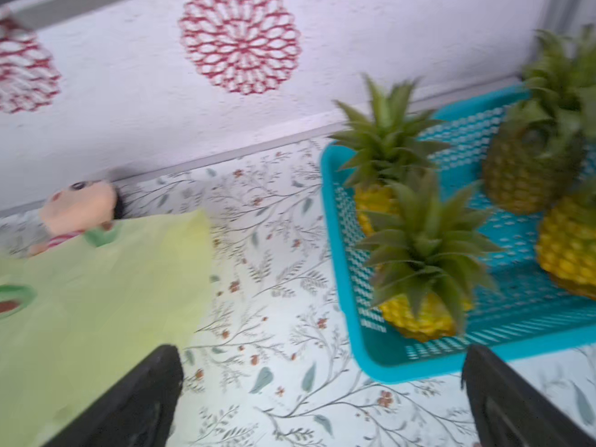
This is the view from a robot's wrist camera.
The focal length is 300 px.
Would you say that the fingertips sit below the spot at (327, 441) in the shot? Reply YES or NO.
NO
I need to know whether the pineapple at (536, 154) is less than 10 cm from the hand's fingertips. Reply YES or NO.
NO
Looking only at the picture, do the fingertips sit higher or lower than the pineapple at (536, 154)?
lower
